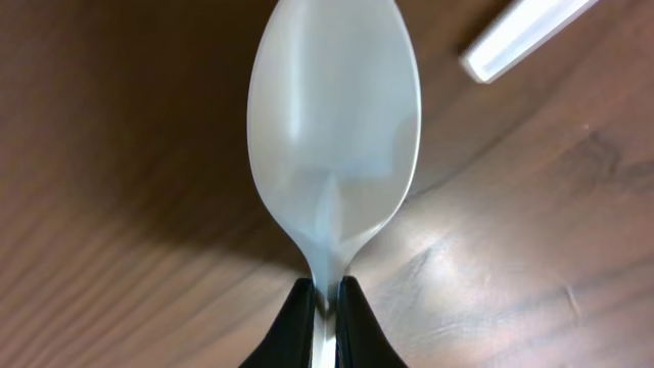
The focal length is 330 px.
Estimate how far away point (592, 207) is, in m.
0.10
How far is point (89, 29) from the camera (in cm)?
8.0
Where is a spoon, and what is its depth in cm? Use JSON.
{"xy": [334, 101], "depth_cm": 8.0}
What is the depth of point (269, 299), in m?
0.11
